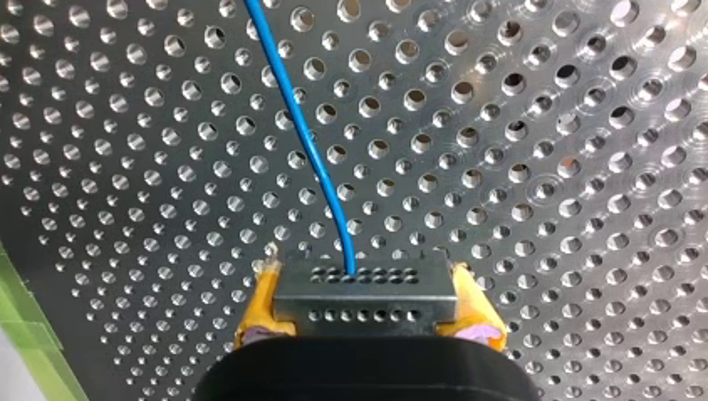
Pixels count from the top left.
What's the distance from my viewpoint to the spot at pixel (151,31)? Answer: 0.224 m
how much farther is the spot at pixel (161,170) compared to the spot at pixel (660,104) Answer: 0.060 m
Estimate the camera's range to the tabletop at (542,168). Answer: 0.222 m
